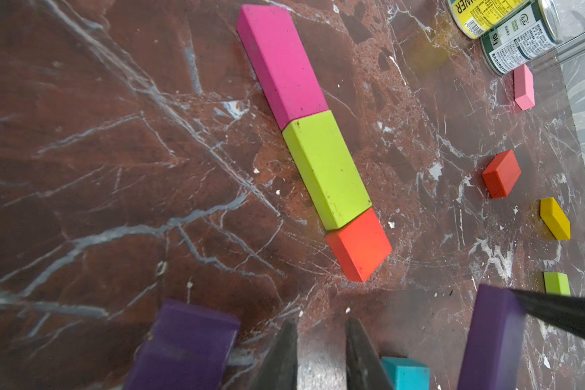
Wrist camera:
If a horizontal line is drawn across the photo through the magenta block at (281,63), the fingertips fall below it.
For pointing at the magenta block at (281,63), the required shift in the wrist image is up.
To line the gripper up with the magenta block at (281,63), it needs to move 22 millimetres left.
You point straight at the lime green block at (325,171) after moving 2 millimetres right and 45 millimetres up.
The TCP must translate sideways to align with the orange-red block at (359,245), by 21 millimetres right.
